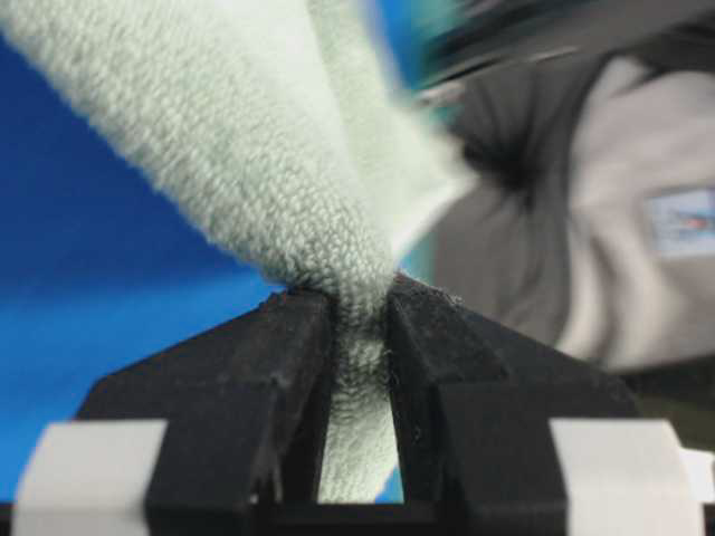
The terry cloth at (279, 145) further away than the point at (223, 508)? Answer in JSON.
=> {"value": true}
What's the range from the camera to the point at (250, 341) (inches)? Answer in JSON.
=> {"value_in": 4.2}
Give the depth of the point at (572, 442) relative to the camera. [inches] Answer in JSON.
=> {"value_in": 3.0}
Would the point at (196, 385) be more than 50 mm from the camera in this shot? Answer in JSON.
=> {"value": true}
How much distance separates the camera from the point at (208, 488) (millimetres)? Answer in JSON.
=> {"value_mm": 70}
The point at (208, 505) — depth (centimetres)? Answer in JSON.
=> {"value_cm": 6.8}
